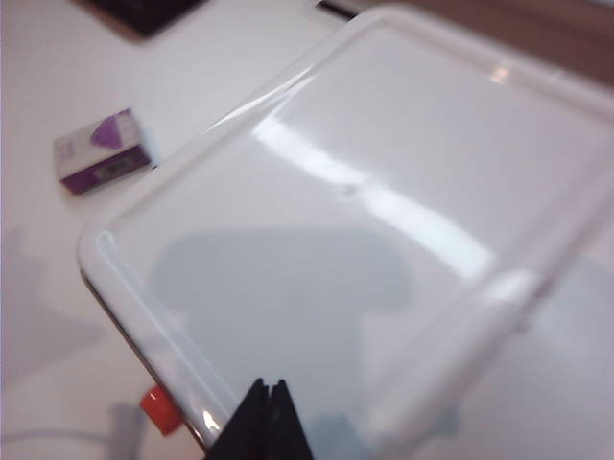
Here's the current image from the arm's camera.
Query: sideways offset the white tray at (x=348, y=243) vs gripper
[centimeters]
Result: 1.9 centimetres right, approximately.
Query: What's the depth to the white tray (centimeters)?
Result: It's about 13.1 centimetres away.
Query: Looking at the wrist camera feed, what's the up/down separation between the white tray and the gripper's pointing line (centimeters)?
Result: Move 0.9 centimetres up.
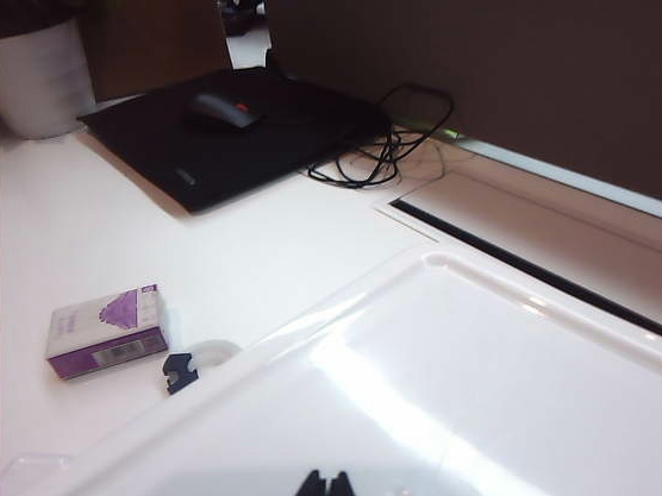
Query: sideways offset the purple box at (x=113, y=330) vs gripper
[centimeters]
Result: 17.8 centimetres left, approximately.
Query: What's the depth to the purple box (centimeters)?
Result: It's about 37.2 centimetres away.
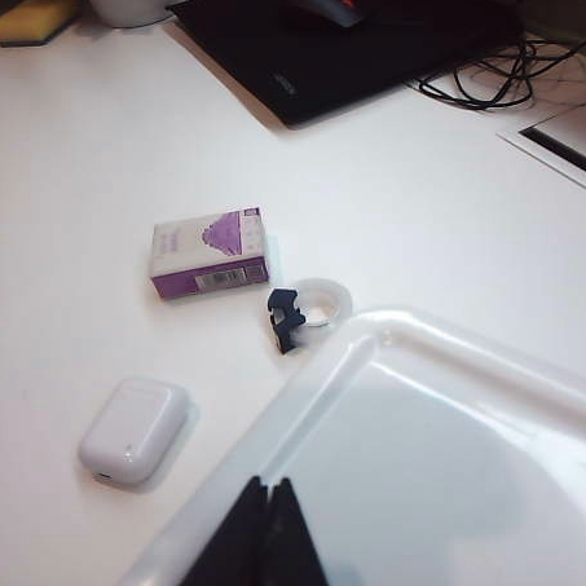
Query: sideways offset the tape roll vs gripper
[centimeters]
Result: 0.2 centimetres right, approximately.
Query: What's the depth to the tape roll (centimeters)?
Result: It's about 35.9 centimetres away.
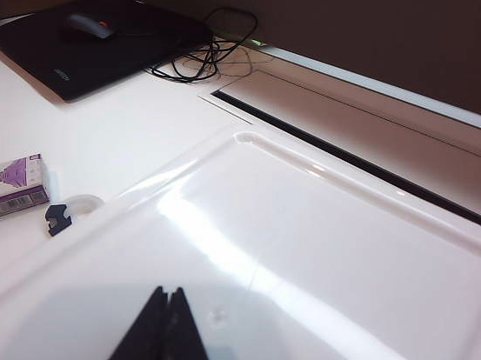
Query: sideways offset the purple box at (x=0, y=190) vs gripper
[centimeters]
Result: 18.7 centimetres left, approximately.
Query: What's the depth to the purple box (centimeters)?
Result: It's about 36.8 centimetres away.
